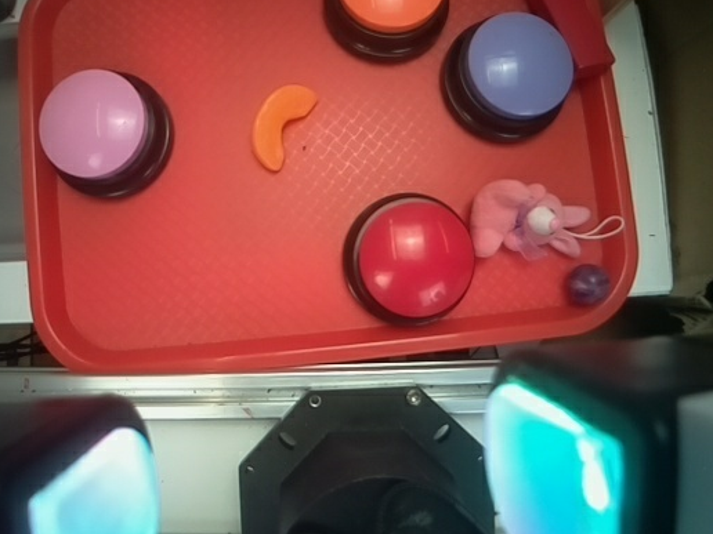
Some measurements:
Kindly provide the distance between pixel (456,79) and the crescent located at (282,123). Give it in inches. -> roughly 4.8 inches
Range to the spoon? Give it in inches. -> not visible
